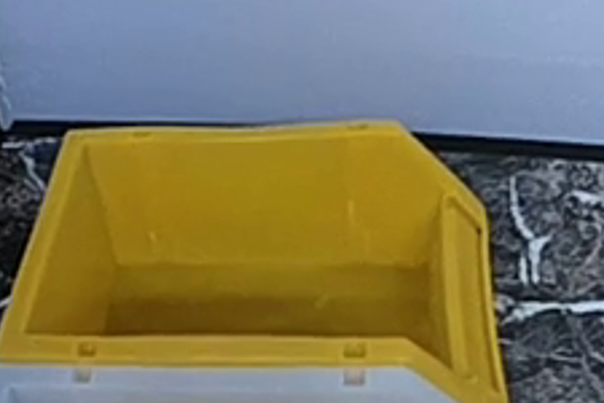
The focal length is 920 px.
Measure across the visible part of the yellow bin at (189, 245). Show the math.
True span ≈ 18.2 cm
Opposite edges: (38, 220), (490, 285)
Span in pixels = √((490 - 38)² + (285 - 220)²) = 457 px
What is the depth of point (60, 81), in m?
0.51
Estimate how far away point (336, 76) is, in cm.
49.0
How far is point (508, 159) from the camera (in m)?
0.47
